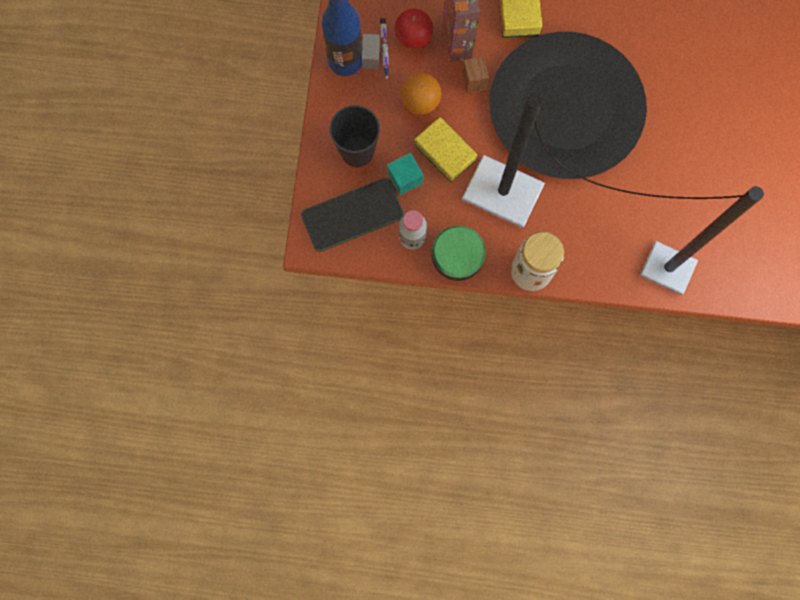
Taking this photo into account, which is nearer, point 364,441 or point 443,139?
point 443,139

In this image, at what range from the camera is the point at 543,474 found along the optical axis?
6.956 feet

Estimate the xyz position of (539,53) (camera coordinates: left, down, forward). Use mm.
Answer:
(-235, -415, 1629)

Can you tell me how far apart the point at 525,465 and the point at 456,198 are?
2.544 feet

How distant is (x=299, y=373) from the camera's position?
2.164m

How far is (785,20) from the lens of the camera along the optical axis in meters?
1.655

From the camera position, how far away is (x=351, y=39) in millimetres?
1511

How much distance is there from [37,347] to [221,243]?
471 millimetres

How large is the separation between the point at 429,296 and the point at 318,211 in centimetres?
67.0

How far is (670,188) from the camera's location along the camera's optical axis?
159.3cm

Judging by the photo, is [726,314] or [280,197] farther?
[280,197]

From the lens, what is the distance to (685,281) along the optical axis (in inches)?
60.88

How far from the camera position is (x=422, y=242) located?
155.6 cm

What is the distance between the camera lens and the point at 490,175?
1581 millimetres

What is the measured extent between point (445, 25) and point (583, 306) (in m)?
0.815

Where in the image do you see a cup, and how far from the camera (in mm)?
[355,134], 1598 mm

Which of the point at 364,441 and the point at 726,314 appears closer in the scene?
the point at 726,314

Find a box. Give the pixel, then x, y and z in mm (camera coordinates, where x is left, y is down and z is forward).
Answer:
[460, 27], at (-95, -428, 1520)

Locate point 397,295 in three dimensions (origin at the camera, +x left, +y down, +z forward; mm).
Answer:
(6, -10, 2200)
